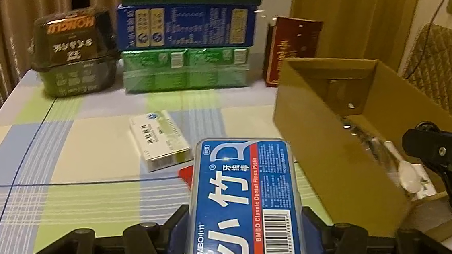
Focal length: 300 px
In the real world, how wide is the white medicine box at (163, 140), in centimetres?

7.2

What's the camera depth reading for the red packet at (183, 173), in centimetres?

43.1

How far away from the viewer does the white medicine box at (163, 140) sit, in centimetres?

45.4

